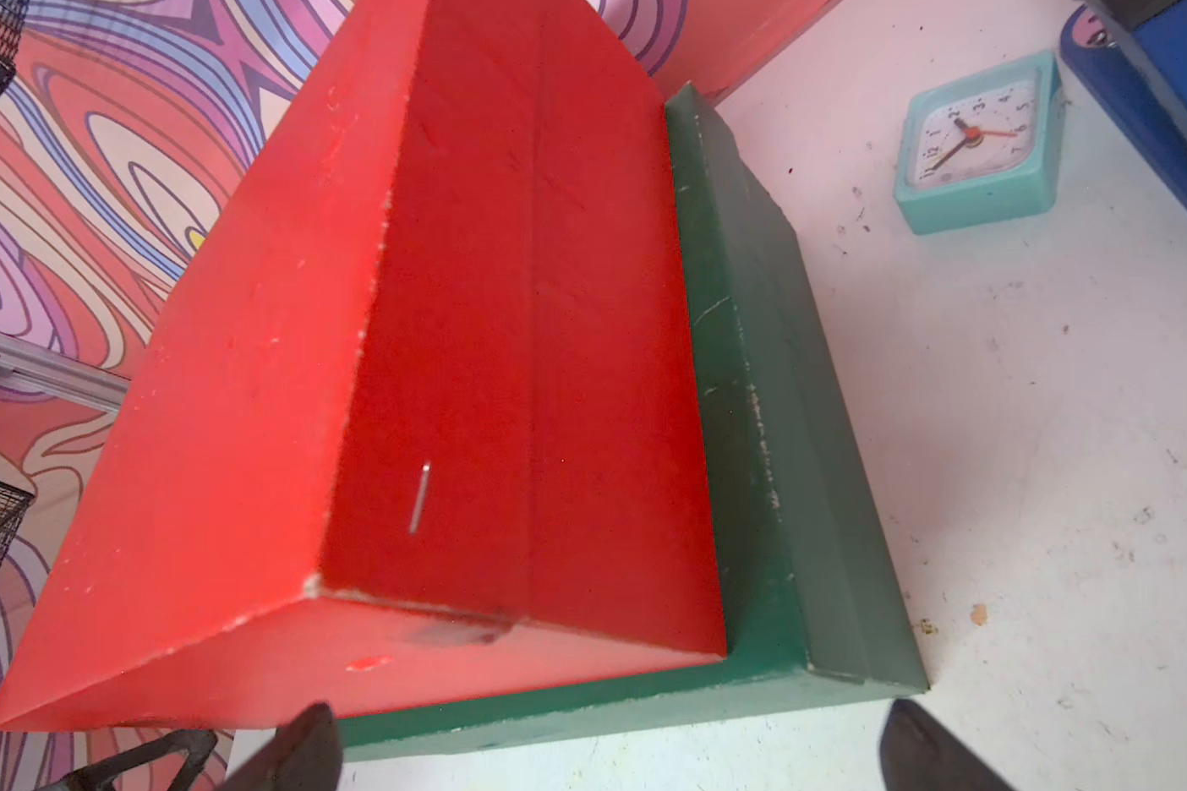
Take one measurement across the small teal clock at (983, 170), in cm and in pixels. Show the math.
Real size ≈ 7.0 cm
Opposite edges: (967, 78), (993, 221)
Apparent size = √((993 − 967)² + (221 − 78)²) = 145 px
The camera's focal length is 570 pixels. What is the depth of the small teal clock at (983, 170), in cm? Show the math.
Distance = focal length × real size / apparent size = 570 × 7.0 / 145 = 27.5 cm
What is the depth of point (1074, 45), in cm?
27.0
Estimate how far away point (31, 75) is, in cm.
45.3
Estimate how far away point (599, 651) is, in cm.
13.8
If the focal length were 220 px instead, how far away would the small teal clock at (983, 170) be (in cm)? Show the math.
Distance = focal length × real size / apparent size = 220 × 7.0 / 145 = 10.6 cm
